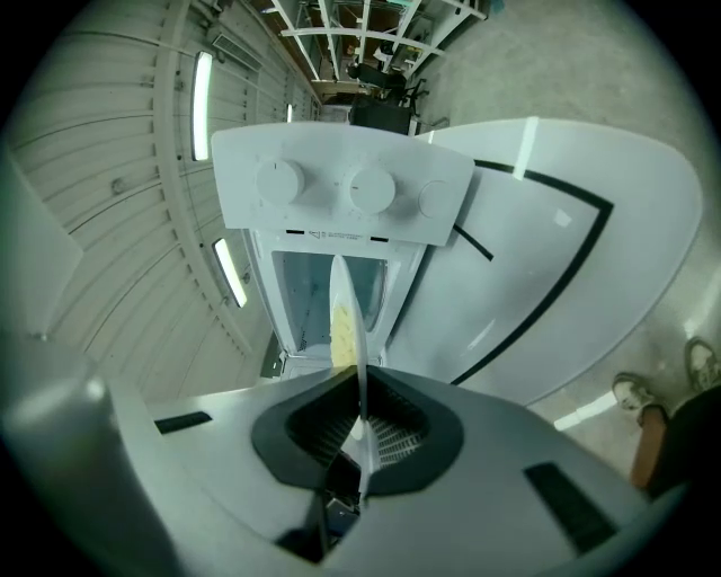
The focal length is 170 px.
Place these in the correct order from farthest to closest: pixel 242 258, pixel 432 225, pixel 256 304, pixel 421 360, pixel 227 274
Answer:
pixel 256 304 → pixel 242 258 → pixel 227 274 → pixel 421 360 → pixel 432 225

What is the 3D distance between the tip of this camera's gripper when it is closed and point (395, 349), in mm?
270

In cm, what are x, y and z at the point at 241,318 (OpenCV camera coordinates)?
(-233.0, 63.1, 284.9)

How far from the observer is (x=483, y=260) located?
0.139m

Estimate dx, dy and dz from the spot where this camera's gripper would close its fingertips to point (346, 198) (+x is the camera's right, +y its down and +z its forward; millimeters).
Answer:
(-7, -129, 32)

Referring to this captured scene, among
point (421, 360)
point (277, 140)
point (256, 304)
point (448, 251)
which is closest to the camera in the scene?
point (277, 140)

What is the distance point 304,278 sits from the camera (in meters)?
0.469

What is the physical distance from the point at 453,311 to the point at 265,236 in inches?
9.50

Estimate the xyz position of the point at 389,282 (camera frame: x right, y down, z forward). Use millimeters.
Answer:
(44, -6, 273)

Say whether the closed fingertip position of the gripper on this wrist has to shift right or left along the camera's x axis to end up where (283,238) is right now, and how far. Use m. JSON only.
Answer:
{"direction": "left", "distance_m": 0.090}

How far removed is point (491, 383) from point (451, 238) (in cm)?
16.1

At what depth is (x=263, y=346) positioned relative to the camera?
3.317 m

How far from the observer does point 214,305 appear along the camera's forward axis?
2.058 metres

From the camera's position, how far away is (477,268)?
0.148 meters

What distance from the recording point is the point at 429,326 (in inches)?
9.03

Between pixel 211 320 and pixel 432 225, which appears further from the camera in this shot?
pixel 211 320

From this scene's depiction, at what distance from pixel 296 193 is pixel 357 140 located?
0.204 feet

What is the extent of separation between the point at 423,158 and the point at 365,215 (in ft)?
0.232

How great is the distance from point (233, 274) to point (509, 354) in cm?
282.7

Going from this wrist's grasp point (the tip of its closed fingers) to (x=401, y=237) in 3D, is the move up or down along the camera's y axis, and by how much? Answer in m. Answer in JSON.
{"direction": "up", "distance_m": 0.103}

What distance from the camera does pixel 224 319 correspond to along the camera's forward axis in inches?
89.11

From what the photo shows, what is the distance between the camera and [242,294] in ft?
7.804

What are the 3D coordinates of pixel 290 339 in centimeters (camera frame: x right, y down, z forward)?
(-15.4, 11.5, 33.7)

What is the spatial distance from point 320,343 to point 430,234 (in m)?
0.363

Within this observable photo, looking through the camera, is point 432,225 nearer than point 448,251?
Yes

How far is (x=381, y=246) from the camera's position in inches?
8.33

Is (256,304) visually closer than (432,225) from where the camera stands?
No
